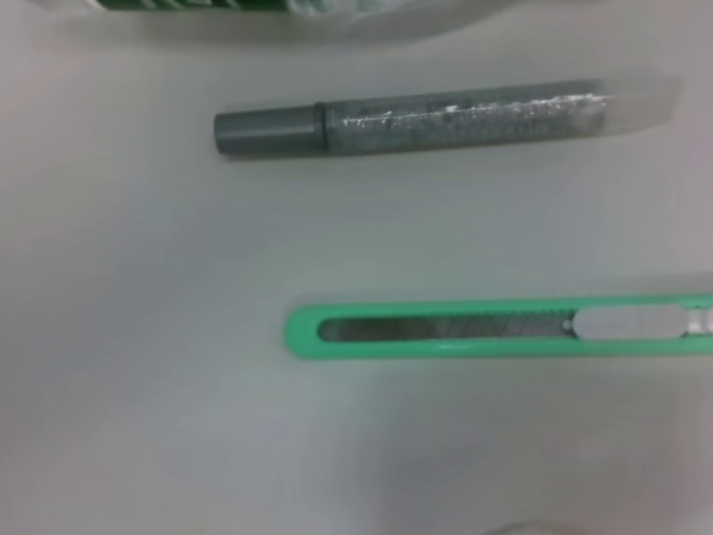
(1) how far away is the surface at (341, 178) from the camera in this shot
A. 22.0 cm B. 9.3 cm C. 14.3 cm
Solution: A
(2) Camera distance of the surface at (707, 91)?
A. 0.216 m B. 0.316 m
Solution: A
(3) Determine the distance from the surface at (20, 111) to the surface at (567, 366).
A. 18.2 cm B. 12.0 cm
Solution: A
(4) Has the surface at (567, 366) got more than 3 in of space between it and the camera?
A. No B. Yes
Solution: B
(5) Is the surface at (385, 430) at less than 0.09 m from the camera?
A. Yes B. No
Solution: B
